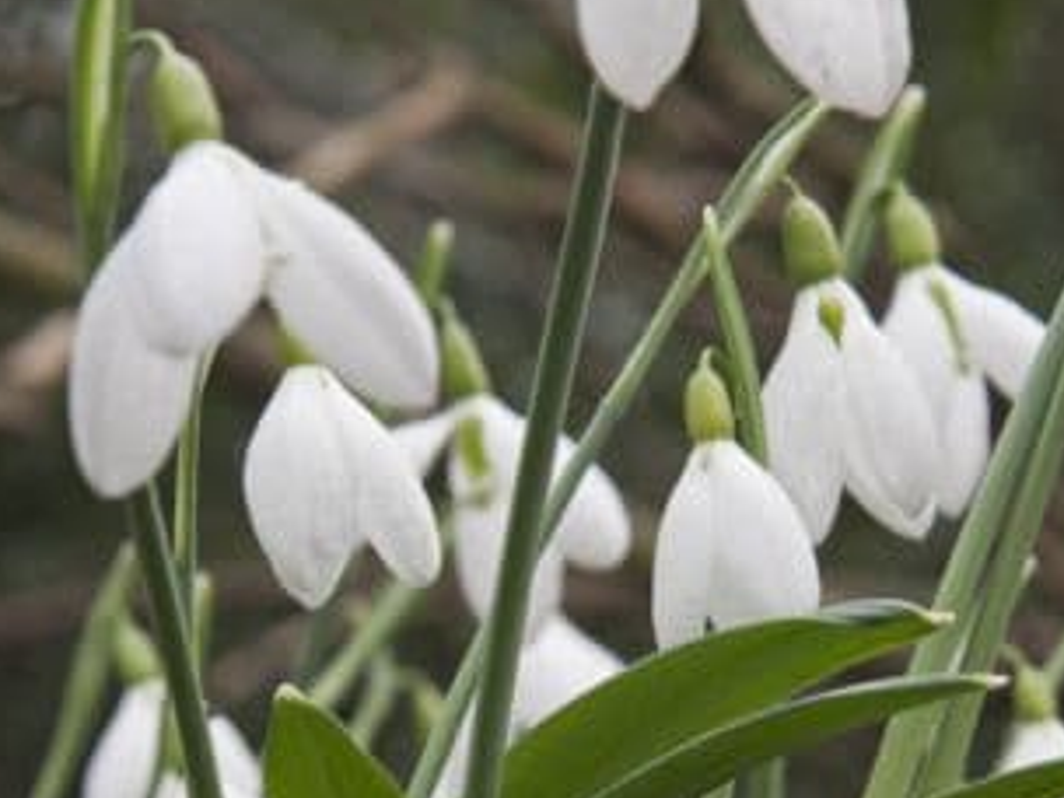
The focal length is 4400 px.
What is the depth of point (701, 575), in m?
0.478
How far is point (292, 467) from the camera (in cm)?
46.3
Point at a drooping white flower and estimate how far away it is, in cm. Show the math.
Location: (211, 295)
Endpoints: (71, 365), (383, 250)
Span in the image = sqrt((383 - 71)^2 + (365 - 250)^2) = 333 px
True span: about 3.1 cm
Distance = focal length * true span / span in the image = 4400 * 3.1 / 333 = 41.0 cm
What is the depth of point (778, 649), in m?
0.446
